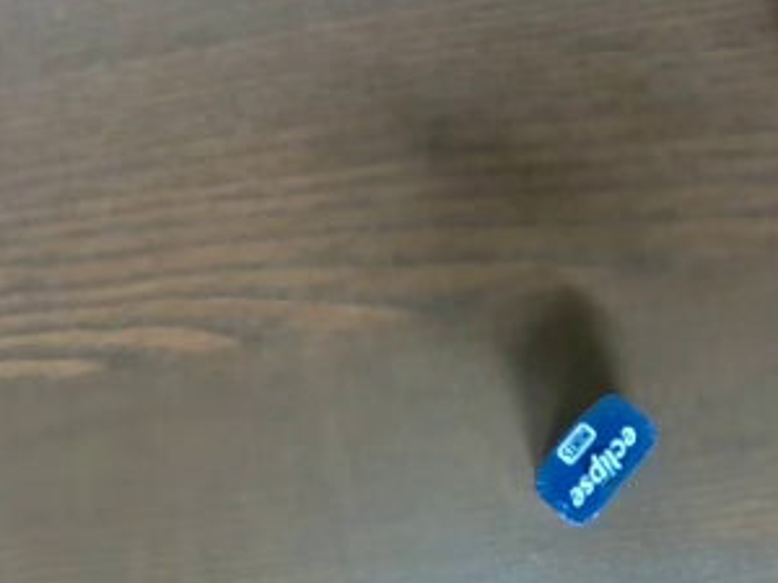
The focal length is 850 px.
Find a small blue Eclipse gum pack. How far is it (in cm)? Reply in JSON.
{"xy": [600, 452], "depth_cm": 25.2}
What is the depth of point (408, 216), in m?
0.36
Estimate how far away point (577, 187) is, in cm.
35.0
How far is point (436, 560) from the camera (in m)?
0.33
